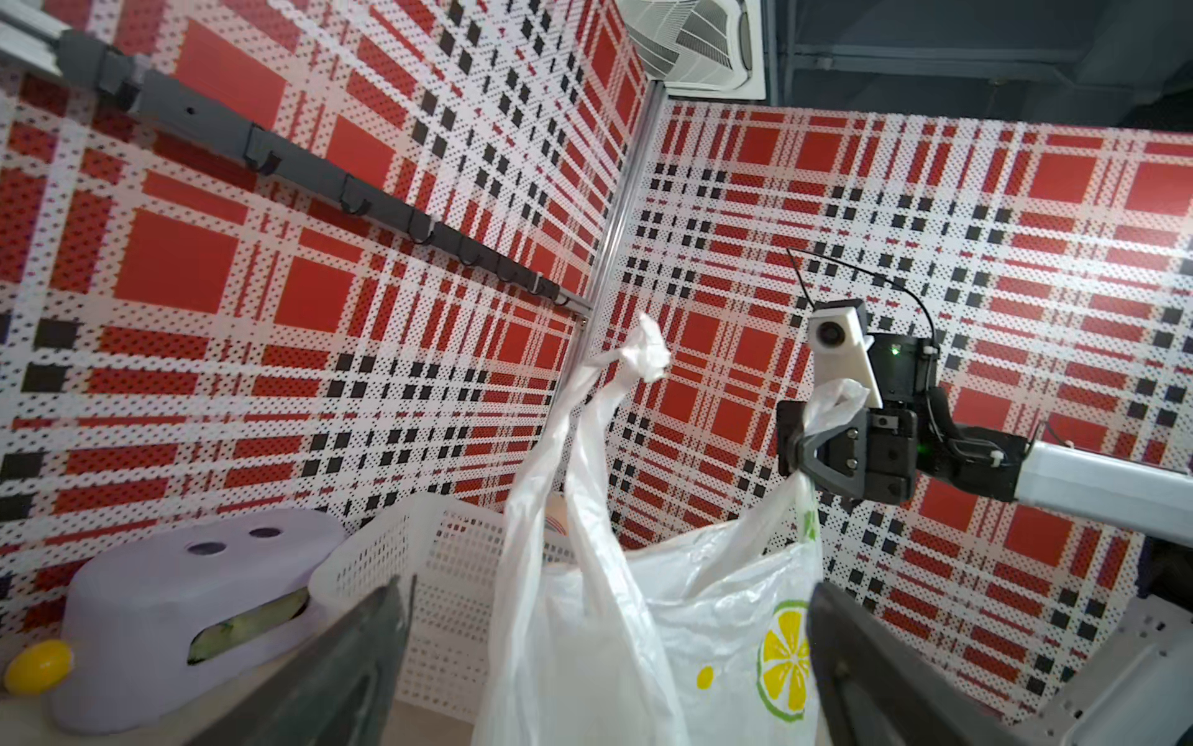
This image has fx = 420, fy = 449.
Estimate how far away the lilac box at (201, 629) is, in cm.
35.4
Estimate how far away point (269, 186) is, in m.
0.394
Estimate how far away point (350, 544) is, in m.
0.463
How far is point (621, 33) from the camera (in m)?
0.778
